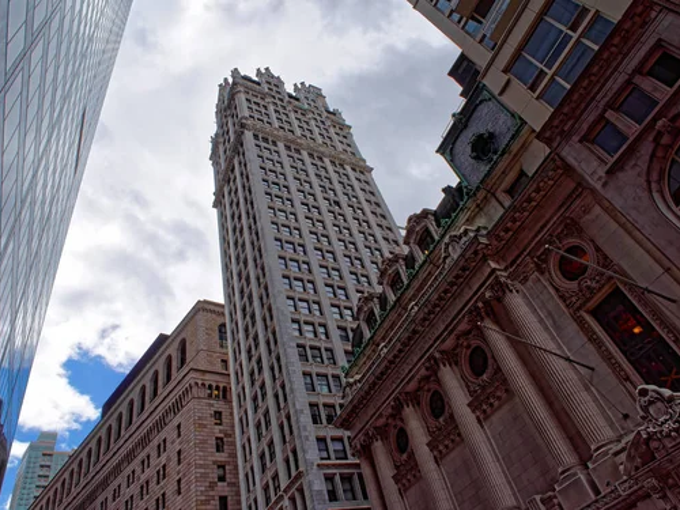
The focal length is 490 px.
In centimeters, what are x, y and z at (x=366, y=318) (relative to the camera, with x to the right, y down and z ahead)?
(225, 546, 4194)

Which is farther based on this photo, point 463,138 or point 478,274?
point 463,138

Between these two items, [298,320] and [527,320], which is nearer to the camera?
[527,320]

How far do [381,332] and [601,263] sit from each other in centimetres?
1774

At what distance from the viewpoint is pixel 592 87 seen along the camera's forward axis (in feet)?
66.9

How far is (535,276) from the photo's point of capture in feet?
78.4

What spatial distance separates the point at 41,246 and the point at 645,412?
34.8 metres

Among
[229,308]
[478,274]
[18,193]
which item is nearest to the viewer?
[18,193]

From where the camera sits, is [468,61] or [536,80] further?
[468,61]

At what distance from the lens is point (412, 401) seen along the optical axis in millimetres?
30323

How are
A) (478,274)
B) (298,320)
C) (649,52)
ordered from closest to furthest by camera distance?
(649,52), (478,274), (298,320)

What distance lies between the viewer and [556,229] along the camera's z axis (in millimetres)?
22979

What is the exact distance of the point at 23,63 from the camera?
1936 cm

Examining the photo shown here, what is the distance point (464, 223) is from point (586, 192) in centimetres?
907

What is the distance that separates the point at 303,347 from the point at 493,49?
33823mm

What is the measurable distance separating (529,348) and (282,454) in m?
29.4

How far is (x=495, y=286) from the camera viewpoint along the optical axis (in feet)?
81.4

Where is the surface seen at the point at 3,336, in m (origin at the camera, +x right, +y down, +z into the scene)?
(-16.97, 4.12, 24.34)

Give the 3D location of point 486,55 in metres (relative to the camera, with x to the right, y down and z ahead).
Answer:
(8.39, -11.48, 28.46)

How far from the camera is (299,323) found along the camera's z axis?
53.7 m

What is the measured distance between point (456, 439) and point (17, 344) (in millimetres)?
27236

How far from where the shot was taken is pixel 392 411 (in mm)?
31749

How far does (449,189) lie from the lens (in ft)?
111
